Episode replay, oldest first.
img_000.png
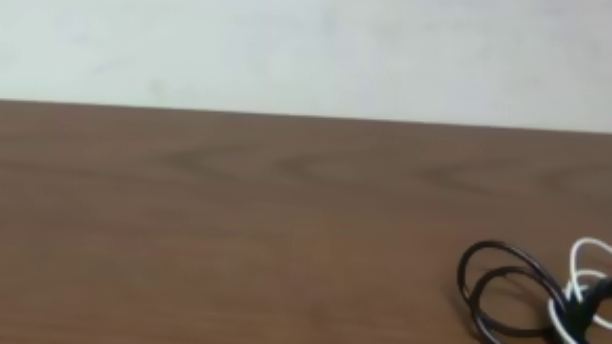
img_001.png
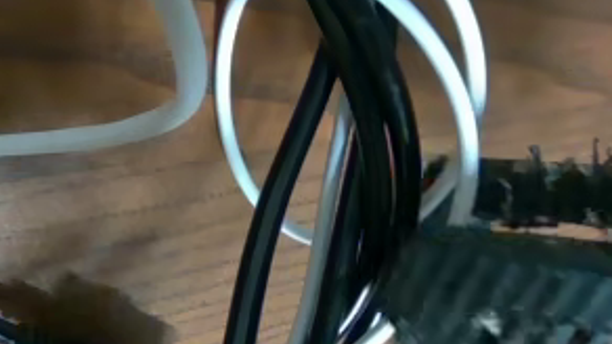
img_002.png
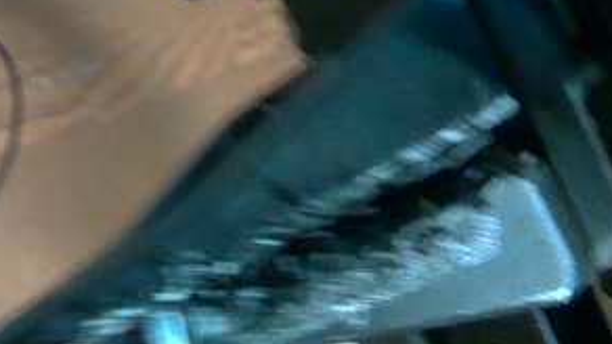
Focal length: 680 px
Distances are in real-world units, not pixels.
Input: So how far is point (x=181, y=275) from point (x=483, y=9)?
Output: 53 mm.
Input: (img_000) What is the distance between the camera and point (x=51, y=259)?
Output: 397 mm.
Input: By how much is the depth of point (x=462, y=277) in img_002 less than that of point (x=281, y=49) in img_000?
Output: 511 mm.
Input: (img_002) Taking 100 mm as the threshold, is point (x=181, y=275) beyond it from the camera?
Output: No.
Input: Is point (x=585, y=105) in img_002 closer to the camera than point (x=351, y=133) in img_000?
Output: Yes.
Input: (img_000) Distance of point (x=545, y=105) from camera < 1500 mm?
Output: Yes.
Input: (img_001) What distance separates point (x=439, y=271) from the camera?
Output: 100 mm.
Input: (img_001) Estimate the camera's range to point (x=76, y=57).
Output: 116 mm.
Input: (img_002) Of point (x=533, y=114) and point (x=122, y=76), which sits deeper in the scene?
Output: Point (x=122, y=76).
